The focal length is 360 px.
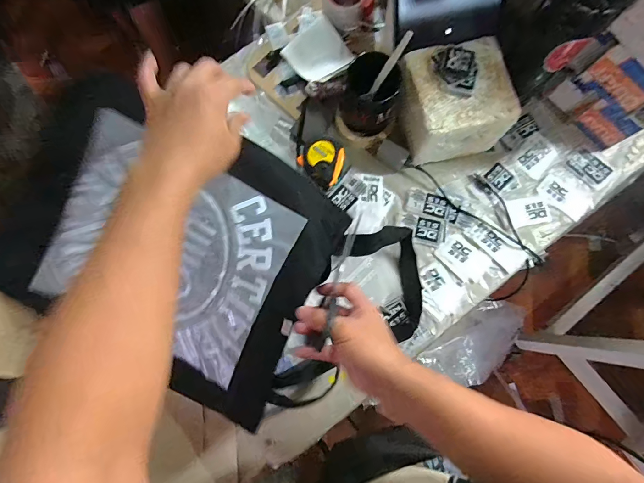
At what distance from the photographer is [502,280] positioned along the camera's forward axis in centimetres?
56.4

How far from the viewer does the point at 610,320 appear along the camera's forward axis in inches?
50.24

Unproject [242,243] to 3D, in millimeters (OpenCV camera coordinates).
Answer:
(-105, 2, 470)

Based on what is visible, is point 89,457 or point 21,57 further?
point 21,57

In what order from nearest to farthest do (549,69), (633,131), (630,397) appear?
1. (549,69)
2. (633,131)
3. (630,397)

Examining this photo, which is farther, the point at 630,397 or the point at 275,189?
the point at 630,397

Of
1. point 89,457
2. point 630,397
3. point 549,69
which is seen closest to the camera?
point 89,457

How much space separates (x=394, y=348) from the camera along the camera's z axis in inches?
14.90

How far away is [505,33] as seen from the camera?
573 mm

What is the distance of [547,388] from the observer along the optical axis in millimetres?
1251

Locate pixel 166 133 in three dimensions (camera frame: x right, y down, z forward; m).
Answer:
(-0.130, -0.091, 0.301)

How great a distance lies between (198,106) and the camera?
1.035 ft

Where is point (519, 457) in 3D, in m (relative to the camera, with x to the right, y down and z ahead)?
(0.183, 0.200, 0.332)

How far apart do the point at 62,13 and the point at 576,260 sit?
7.498 feet

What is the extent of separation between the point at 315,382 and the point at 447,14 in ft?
1.812

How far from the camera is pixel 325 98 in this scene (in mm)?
598

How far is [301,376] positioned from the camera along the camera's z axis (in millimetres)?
486

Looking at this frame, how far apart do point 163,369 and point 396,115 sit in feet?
1.646

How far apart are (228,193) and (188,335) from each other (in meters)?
0.208

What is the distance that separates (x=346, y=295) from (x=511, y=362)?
3.781 feet

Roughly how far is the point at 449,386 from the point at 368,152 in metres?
0.384

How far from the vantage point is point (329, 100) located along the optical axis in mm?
599
